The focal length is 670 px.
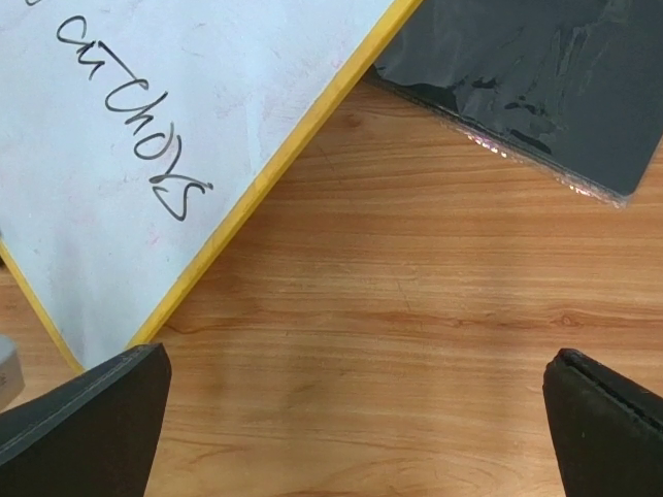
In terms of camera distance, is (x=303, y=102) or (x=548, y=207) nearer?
(x=303, y=102)

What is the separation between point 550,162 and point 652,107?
0.207 feet

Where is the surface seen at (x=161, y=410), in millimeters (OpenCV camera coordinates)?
(-38, 36, 147)

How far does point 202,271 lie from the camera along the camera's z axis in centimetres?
28.3

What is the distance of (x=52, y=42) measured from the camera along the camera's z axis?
315 millimetres

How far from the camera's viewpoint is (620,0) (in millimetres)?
373

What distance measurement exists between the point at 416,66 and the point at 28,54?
7.83 inches

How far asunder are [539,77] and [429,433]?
0.203 meters

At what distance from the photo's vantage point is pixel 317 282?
363 mm

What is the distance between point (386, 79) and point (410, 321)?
136mm

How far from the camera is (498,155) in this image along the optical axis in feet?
1.199

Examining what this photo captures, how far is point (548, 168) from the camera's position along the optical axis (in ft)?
1.174

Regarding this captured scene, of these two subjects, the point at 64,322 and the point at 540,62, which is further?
the point at 540,62

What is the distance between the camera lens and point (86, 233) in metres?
0.320

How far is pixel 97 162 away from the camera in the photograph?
308 millimetres

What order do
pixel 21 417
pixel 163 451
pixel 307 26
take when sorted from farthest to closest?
pixel 163 451
pixel 307 26
pixel 21 417

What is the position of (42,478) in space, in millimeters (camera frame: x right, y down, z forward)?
(-40, 32, 92)

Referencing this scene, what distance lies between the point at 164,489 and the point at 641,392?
29.6 centimetres

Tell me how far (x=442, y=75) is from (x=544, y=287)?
0.130 m

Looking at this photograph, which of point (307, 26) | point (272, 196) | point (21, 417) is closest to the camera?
point (21, 417)

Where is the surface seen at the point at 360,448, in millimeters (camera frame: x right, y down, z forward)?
(15, 103, 338)

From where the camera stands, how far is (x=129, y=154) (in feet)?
0.968
